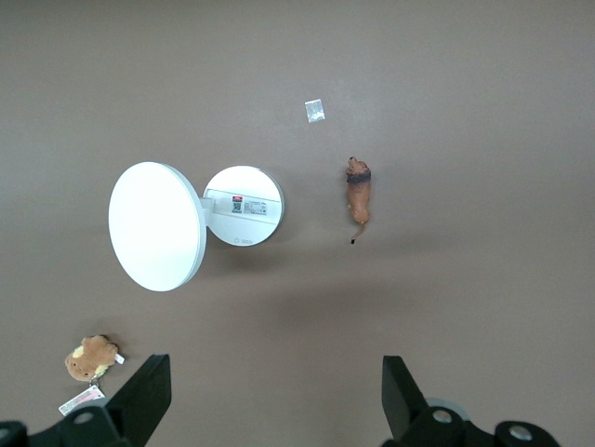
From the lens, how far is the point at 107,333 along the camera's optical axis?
0.608 metres

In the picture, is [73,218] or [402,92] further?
[73,218]

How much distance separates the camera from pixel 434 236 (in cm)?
54.6

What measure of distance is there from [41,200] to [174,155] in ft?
0.780

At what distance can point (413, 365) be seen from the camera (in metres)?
0.580

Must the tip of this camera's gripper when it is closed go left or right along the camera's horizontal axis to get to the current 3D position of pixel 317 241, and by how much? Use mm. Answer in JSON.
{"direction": "right", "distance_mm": 37}

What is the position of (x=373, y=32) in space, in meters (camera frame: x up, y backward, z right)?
(0.277, -0.508, 0.103)

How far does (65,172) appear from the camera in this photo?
57.0cm

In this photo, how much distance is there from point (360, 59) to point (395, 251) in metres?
0.288

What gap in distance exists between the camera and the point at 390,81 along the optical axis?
0.516 m

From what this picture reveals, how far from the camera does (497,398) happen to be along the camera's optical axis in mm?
578

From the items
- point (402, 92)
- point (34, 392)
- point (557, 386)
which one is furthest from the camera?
point (34, 392)

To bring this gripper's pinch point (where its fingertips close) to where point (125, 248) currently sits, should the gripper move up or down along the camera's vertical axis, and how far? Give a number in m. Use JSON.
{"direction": "up", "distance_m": 0.043}

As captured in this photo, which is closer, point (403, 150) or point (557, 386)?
point (403, 150)

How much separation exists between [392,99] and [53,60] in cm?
51.5

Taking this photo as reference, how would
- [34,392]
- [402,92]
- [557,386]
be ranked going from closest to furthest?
[402,92], [557,386], [34,392]

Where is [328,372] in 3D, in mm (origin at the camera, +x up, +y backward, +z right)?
(-237, -591, 46)

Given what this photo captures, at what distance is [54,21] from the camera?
1.754ft

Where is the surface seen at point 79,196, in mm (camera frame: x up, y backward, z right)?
(51, -574, -355)

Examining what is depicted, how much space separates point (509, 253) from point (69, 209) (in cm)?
69.5

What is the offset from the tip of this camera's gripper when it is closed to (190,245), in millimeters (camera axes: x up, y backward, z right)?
(47, -143, -84)

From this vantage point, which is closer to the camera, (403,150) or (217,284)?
(403,150)

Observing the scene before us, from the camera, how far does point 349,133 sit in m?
0.532

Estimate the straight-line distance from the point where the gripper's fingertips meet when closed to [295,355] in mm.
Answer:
451

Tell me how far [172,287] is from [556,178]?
54.2cm

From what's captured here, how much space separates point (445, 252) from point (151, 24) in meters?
0.556

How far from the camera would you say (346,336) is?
580 millimetres
